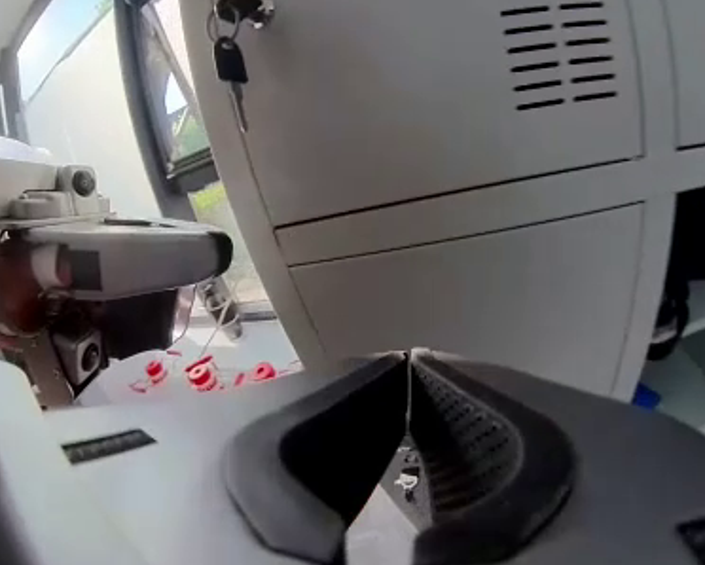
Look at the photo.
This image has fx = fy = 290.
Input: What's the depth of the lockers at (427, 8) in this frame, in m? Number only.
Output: 0.105
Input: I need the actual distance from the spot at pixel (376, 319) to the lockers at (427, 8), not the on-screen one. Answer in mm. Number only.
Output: 212
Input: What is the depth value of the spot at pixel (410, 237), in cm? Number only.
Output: 18.2
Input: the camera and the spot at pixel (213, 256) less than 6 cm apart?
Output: No
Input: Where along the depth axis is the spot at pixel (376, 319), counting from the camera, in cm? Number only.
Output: 22.6
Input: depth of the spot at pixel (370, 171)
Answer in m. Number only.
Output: 0.165
